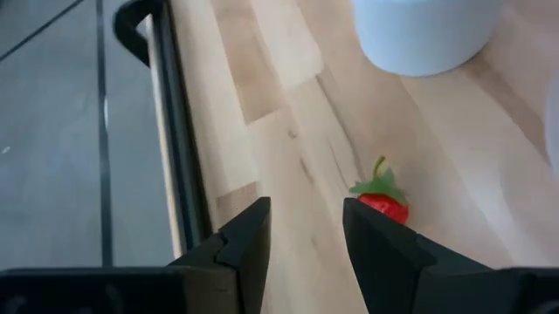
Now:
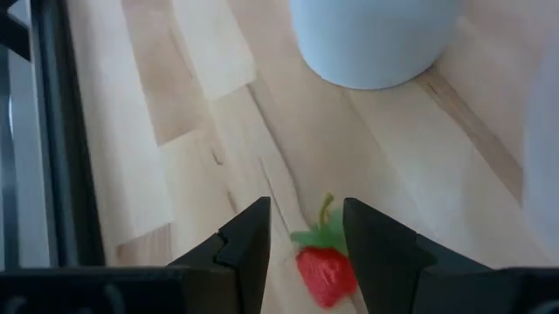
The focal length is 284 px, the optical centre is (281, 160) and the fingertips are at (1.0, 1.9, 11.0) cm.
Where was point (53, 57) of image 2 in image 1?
[170, 66]
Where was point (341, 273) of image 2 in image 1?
[389, 211]
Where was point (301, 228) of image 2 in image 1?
[358, 184]
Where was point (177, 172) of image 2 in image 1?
[261, 144]
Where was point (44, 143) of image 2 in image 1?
[167, 131]
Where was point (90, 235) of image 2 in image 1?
[198, 190]
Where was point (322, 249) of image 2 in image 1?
[375, 195]
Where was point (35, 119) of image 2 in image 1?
[158, 112]
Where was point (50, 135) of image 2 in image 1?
[172, 125]
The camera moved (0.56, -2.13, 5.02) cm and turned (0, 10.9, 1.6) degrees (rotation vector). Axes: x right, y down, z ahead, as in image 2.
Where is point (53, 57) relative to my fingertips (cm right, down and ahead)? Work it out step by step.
Match in image 1: (170, 66)
Lens distortion: small
Without the rotation = (170, 66) rotated by (0, -10.9, -1.6) degrees = (99, 61)
Shift in x = 99 - 53 = 46 px
Pixels from centre = 99 - 281 = -182 px
Depth = (focal length * move right - pixels from centre * move ahead) / shift = (284 * 0.56 - (-182) * 5.02) / 46 = (159.04 - (-913.64)) / 46 = 1072.68 / 46 = 23.3 cm
Right of the camera: about -19.0 cm
Down from the camera: about -8.6 cm
From the fingertips = (right, down, depth) - fingertips = (-19.0, -8.6, 23.3) - (1.0, 1.9, 11.0) = (-20.0, -10.5, 12.3) cm
Would closing now pinch that exact spot? no
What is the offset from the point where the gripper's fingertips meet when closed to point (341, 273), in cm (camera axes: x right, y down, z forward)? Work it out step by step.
Match in image 1: (389, 211)
Lens distortion: small
Without the rotation = (389, 211) rotated by (0, -10.9, -1.6) degrees = (332, 206)
Shift in y = 206 - 273 = -67 px
Pixels from centre = 206 - 160 = 46 px
Depth = (focal length * move down - pixels from centre * move ahead) / shift = (284 * (-2.13) - 46 * 5.02) / (-67) = (-604.92 - 230.92) / (-67) = -835.84 / (-67) = 12.5 cm
Right of the camera = (x - centre x) * depth / focal length = (341 - 281) * 12.5 / 284 = 2.6 cm
Down from the camera = (y - centre y) * depth / focal length = (273 - 160) * 12.5 / 284 = 5.0 cm
From the fingertips = (right, down, depth) - fingertips = (2.6, 5.0, 12.5) - (1.0, 1.9, 11.0) = (1.6, 3.1, 1.5) cm
Would closing now pinch that exact spot? no
